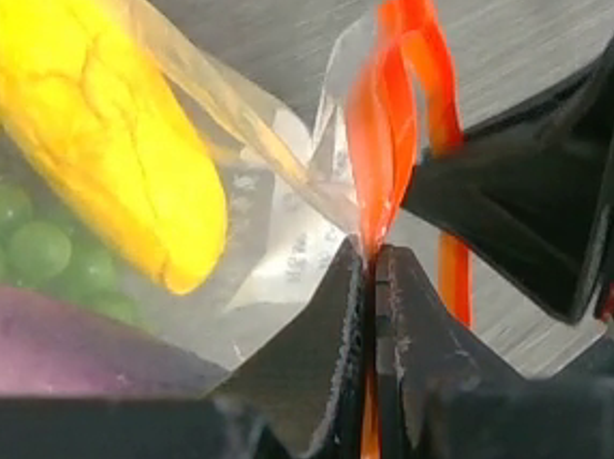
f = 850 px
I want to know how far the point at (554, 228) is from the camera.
244 mm
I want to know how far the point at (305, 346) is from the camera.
96 mm
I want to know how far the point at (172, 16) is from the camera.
344 mm
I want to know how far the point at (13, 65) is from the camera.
253 mm
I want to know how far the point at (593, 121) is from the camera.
209 mm
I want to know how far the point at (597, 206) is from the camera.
222 mm
